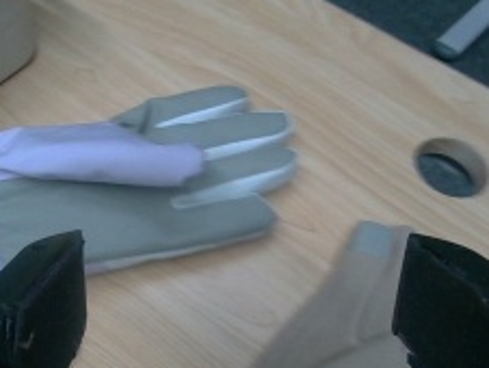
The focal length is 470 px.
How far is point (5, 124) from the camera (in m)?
0.323
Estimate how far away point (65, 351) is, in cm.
8.5
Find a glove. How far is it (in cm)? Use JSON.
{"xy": [152, 178], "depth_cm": 24.9}
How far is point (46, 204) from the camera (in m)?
0.261
